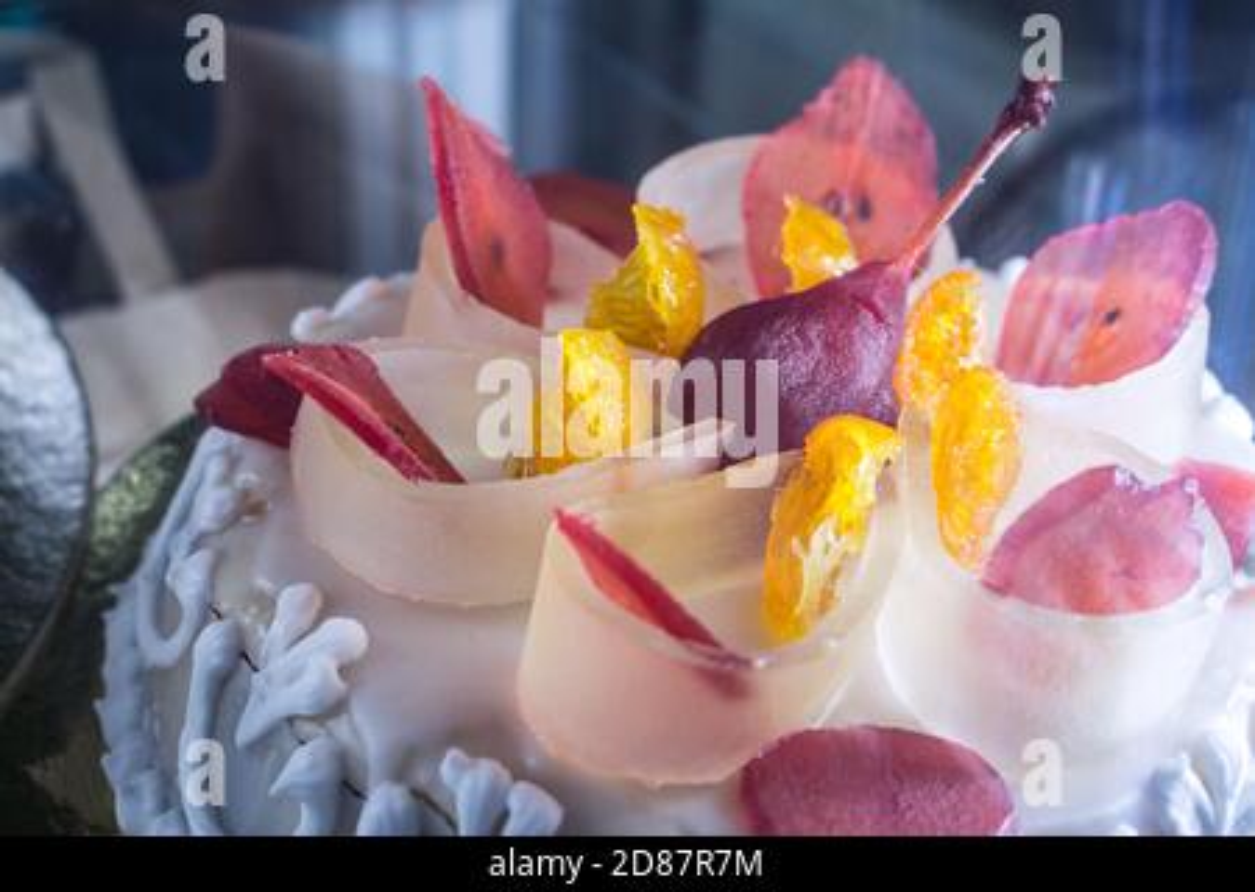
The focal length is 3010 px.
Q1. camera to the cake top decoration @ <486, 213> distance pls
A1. It's about 570 millimeters away.

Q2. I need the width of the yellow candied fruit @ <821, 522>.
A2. Maybe 16 millimeters.

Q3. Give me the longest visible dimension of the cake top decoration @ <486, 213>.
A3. It's 51 millimeters long.

